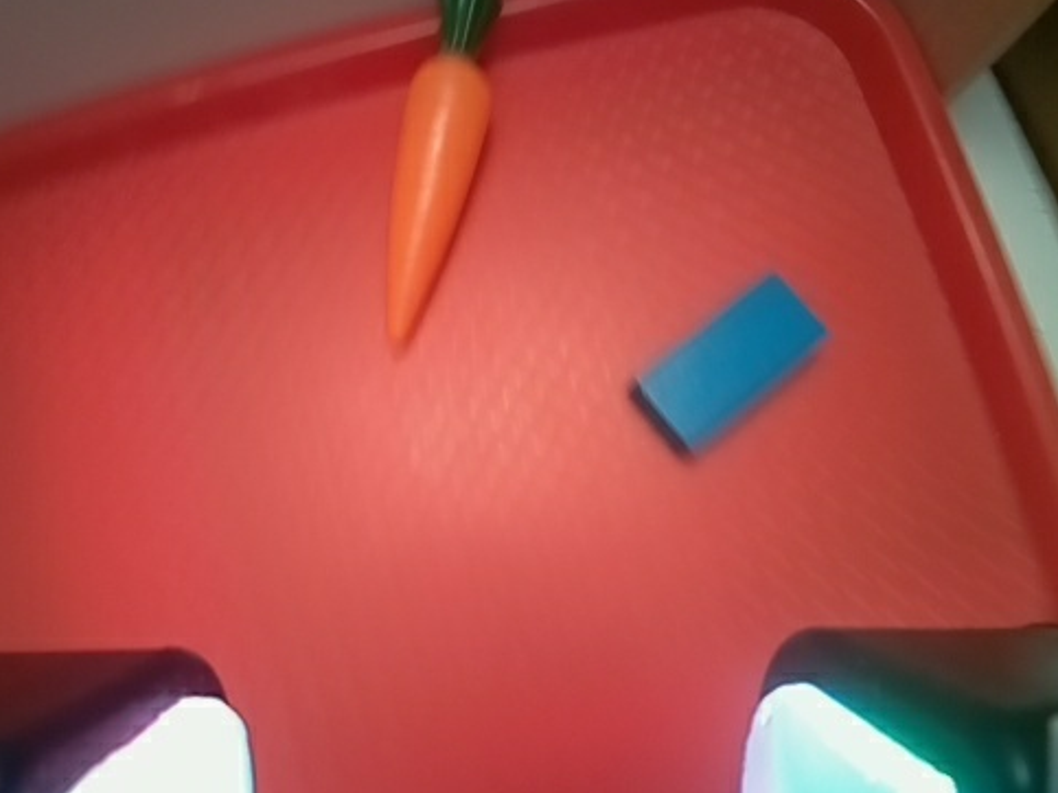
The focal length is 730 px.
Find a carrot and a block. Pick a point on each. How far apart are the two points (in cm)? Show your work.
Carrot: at (432, 174), depth ≈ 25.5 cm
Block: at (730, 362), depth ≈ 24.6 cm
Gap across the image ≈ 12.3 cm
Depth gap = 25.5 - 24.6 = 0.9 cm
Straight-line distance = sqrt(gap across the image^2 + depth gap^2) = sqrt(12.3^2 + 0.9^2) = 12.3 cm
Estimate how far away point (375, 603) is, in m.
0.250
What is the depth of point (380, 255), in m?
0.267
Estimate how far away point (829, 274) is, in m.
0.261
